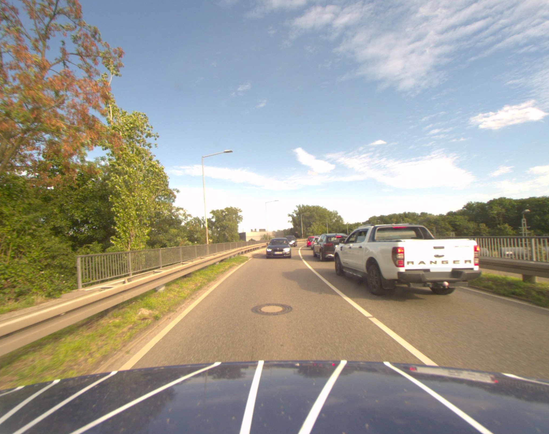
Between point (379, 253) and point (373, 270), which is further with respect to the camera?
point (373, 270)

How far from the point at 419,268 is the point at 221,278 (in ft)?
22.3

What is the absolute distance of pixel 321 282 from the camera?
8516 millimetres

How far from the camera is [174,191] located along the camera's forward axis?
20.5 m

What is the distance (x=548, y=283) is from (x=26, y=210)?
45.6 feet

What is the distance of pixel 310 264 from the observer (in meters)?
13.9

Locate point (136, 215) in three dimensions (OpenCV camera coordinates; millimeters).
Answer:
(-6091, -46, 10478)

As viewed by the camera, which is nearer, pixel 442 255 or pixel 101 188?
pixel 442 255

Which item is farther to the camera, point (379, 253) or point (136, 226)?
point (136, 226)

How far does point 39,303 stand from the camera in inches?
231

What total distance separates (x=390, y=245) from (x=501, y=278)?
4036 mm

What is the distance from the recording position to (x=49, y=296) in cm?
591

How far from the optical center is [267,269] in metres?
12.1

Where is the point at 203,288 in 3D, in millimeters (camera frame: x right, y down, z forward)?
(-2239, 2250, 7368)

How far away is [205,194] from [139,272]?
10602 mm

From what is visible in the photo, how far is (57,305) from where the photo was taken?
5614mm

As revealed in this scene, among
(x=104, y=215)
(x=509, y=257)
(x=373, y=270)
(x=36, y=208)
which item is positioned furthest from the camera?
(x=104, y=215)

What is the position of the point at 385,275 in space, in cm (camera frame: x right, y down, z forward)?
(247, 131, 550)

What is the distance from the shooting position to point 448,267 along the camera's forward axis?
16.6 ft

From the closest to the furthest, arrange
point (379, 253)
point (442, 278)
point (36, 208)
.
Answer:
1. point (442, 278)
2. point (379, 253)
3. point (36, 208)

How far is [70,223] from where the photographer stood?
12.5 metres

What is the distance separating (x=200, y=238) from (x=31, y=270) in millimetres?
13414

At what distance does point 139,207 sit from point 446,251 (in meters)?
11.1
